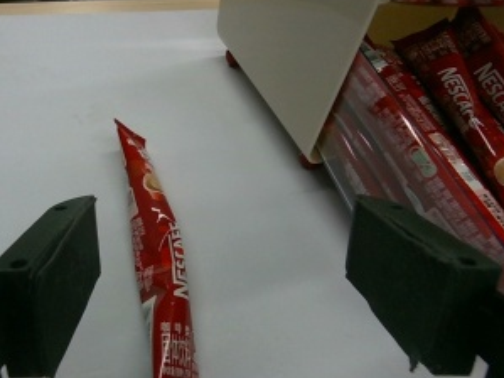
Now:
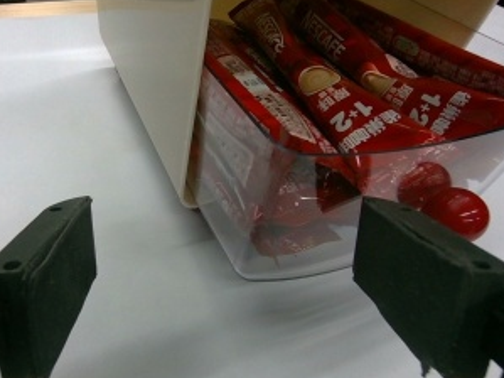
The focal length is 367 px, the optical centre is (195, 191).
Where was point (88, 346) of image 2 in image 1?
[246, 252]
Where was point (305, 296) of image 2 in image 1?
hidden
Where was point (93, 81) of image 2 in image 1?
[208, 67]
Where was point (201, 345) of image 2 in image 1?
[327, 258]
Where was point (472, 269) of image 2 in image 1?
on the gripper
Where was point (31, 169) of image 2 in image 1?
[176, 131]
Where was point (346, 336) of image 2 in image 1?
hidden
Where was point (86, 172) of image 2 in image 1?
[219, 136]
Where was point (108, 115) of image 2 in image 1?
[226, 94]
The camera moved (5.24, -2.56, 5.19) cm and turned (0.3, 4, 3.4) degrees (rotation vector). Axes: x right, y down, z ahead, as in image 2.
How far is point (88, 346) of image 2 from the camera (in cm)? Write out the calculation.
Match in image 1: (246, 252)
Lens distortion: small
Without the rotation = (246, 252) rotated by (-0.3, -4, -3.4) degrees = (224, 251)
Parallax in x = 224 - 88 = 136 px
Pixels from centre = 224 - 195 = 29 px
Depth = (focal length * move right - pixels from centre * move ahead) / parallax = (367 * 5.24 - 29 * 5.19) / 136 = (1923.08 - 150.51) / 136 = 1772.57 / 136 = 13.0 cm
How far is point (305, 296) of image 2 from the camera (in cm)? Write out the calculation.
Match in image 1: hidden, so can't triangulate
Depth ~ 15.2 cm
